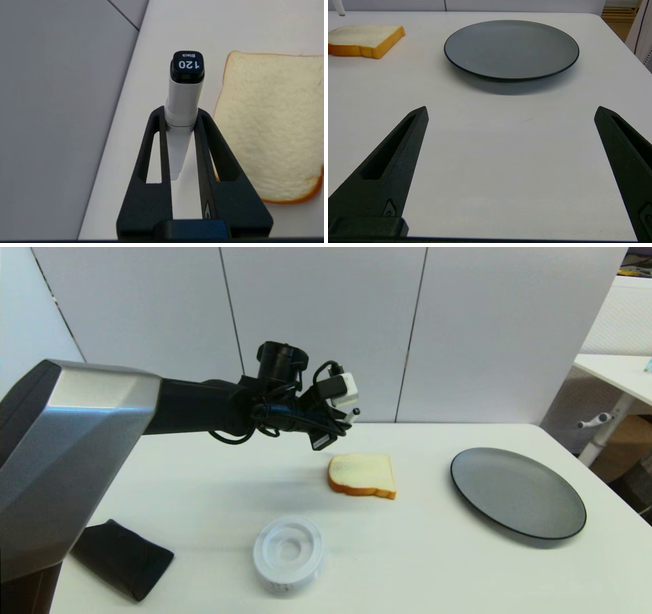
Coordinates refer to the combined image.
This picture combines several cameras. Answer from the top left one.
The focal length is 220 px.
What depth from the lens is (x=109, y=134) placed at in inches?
13.36

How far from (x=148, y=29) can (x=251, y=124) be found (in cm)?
23.5

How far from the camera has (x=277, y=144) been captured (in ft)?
0.622

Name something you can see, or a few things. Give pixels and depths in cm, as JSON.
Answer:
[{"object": "black marker", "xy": [184, 88], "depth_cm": 9.8}]

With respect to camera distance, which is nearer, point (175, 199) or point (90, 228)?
point (175, 199)

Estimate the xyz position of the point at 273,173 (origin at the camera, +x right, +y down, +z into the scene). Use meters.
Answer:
(0.097, 0.045, 0.187)

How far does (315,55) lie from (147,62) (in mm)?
215

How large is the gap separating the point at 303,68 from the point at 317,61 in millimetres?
13

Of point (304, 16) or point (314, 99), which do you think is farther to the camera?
point (304, 16)

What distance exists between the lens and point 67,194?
0.292m

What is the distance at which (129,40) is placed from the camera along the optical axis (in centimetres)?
34.9

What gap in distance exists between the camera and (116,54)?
33.2 cm

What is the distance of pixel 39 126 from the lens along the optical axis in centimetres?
25.0

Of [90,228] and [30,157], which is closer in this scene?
[30,157]

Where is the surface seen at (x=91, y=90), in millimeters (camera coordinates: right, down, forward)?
(-98, -43, 302)

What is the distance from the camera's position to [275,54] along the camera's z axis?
0.206 metres

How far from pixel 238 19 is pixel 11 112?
276 millimetres

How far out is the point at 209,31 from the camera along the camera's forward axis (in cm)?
28.4
